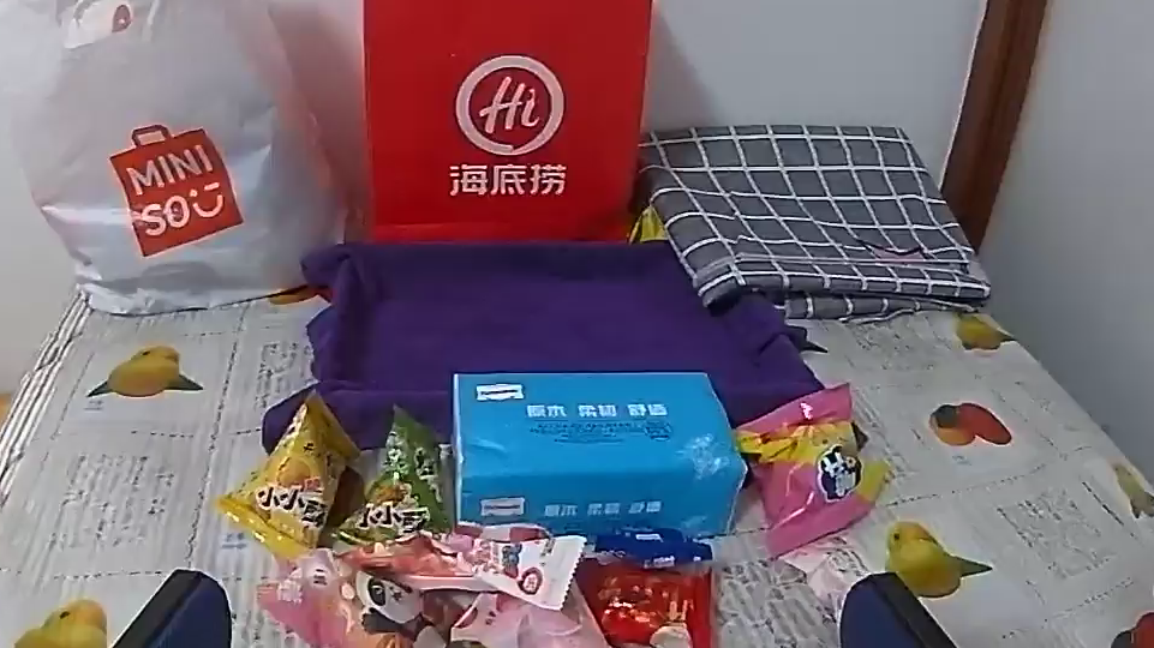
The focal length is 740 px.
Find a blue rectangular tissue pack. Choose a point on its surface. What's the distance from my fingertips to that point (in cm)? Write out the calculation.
Where the fingertips would meet: pixel (533, 559), depth: about 13.1 cm
Blue rectangular tissue pack: pixel (564, 453), depth: about 37.7 cm
Ahead = object depth - fingertip depth = 37.7 - 13.1 = 24.6 cm
Right of the fingertips: about 1.6 cm
Down from the fingertips: about 0.9 cm
Straight-line distance = sqrt(ahead^2 + right^2 + down^2) = sqrt(24.6^2 + 1.6^2 + 0.9^2) = 24.7 cm
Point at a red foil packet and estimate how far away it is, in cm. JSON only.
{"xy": [665, 610], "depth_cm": 34.2}
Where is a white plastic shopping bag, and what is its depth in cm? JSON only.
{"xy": [159, 117], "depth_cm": 45.9}
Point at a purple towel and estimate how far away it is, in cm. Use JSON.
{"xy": [412, 317], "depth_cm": 57.3}
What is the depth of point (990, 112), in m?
0.707
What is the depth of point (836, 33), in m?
0.671
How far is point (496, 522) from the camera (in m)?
0.382
